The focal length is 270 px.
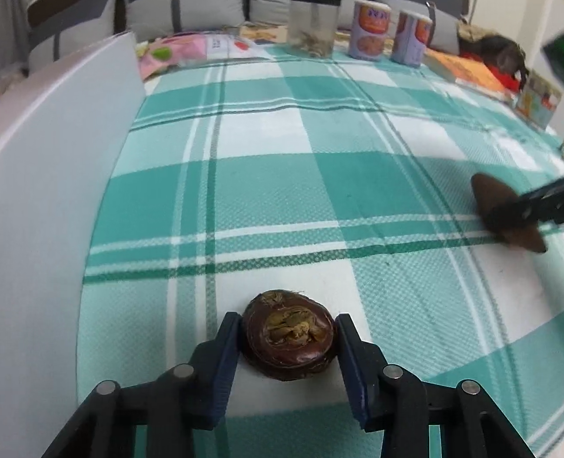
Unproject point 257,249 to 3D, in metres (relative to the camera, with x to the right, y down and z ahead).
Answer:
(-0.014, 0.012, 0.154)

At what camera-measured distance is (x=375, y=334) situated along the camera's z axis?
0.124 m

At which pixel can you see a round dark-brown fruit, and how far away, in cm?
(290, 337), 10.0 cm

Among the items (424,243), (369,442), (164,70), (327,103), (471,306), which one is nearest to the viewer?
(369,442)

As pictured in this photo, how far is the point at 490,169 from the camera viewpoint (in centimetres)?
22.2

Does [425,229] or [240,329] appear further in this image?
[425,229]

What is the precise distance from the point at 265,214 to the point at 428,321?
4.64 inches

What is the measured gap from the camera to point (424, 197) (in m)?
0.185

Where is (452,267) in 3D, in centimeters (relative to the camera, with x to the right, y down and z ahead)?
(11.0, 2.3, 14.8)

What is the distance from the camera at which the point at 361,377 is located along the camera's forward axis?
0.073 meters

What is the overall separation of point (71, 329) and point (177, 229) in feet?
0.306

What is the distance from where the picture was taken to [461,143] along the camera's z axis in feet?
0.808

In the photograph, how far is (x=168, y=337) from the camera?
0.121m

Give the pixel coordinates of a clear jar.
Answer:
(314, 25)

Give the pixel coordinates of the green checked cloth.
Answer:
[281, 181]

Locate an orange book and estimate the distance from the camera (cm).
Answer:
[470, 73], 41.3 cm

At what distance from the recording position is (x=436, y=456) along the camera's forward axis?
8.0 centimetres

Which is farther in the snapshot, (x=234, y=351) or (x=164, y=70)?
(x=164, y=70)

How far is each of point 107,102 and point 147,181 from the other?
9.5 centimetres

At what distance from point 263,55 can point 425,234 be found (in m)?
0.367

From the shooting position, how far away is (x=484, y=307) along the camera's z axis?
130 mm
